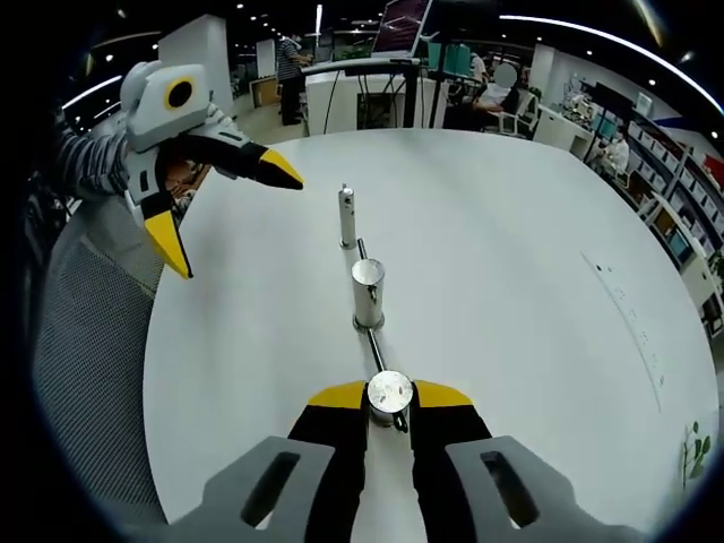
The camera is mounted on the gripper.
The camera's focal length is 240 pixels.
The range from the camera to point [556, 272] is 0.233 metres.
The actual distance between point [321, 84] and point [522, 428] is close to 2.026 metres.
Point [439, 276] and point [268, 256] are 0.175 metres apart.
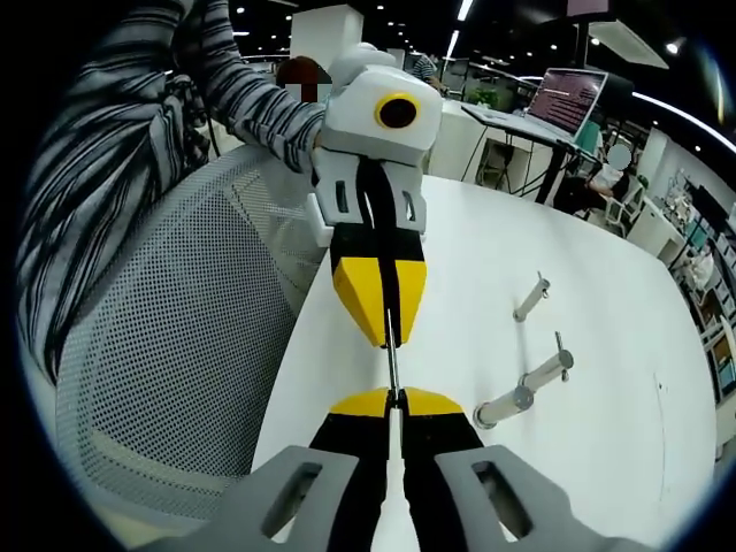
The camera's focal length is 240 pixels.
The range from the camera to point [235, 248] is 0.221 metres.
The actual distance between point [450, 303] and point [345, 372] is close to 0.140 metres.
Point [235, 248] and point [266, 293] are 0.063 metres apart.
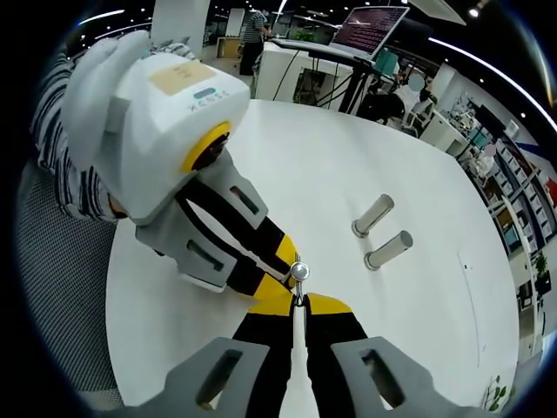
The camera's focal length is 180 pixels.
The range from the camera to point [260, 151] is 0.279 metres.
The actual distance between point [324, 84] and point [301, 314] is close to 2.474 metres.
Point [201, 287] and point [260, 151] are 0.215 metres apart.
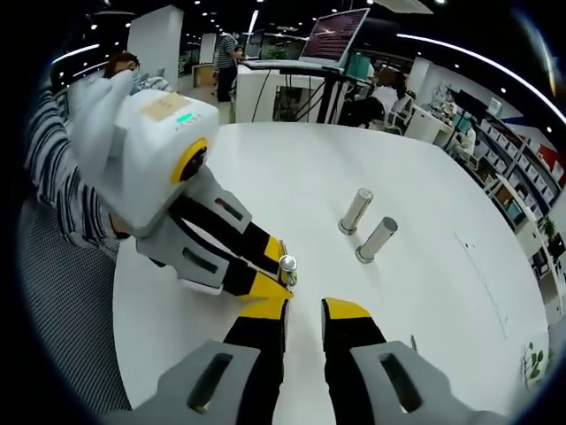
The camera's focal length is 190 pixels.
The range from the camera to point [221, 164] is 0.305 metres.
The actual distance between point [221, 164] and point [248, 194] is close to 0.097 metres.
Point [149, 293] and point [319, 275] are 0.192 metres apart.
